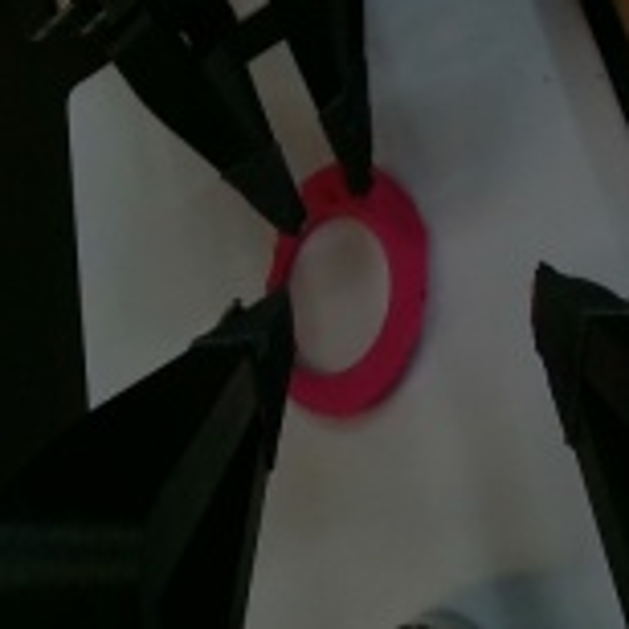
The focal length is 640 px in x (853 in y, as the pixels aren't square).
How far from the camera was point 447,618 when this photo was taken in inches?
9.35

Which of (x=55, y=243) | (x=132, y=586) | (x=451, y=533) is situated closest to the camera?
(x=132, y=586)

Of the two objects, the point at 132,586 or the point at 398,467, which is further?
the point at 398,467

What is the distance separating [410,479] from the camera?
261mm

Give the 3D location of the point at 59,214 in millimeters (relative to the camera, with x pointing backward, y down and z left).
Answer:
(-390, -45, 150)

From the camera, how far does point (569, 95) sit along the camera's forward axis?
261mm

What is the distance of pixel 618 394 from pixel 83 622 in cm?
8.2

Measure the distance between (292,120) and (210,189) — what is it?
51 mm

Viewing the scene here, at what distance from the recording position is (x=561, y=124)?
10.23 inches

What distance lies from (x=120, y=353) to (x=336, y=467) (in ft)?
0.44

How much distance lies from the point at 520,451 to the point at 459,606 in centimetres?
4.9

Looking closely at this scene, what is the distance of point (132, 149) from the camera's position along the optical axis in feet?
1.21

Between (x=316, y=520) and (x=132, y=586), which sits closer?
(x=132, y=586)

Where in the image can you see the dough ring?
(381, 369)

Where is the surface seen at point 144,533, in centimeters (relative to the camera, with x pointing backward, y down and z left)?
(-7.6, 1.8, 1.9)

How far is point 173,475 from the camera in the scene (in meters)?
0.08

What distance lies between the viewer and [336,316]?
289 millimetres

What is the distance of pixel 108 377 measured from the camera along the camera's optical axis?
1.133 feet
